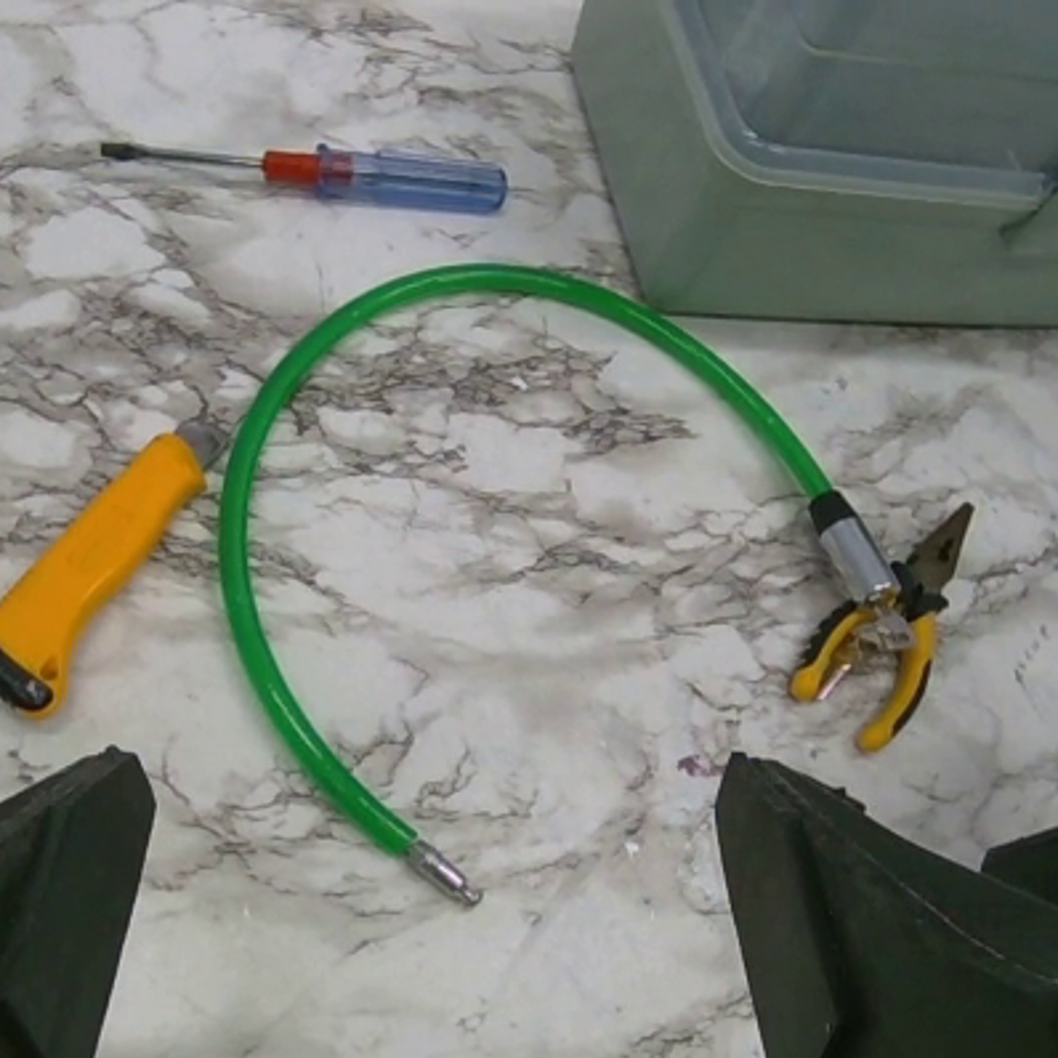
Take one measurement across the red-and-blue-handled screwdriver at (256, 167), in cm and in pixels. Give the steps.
Actual size ≈ 19.3 cm
Edges: (101, 154), (506, 189)
Apparent size = √((506 - 101)² + (189 - 154)²) = 407 px
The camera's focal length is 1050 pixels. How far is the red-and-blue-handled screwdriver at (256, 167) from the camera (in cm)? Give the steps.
Distance = focal length × actual size / apparent size = 1050 × 19.3 / 407 = 49.8 cm
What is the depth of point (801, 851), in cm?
11.8
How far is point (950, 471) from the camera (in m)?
0.554
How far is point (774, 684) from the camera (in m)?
0.473
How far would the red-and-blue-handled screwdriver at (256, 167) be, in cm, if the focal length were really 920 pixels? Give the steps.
Distance = focal length × actual size / apparent size = 920 × 19.3 / 407 = 43.6 cm
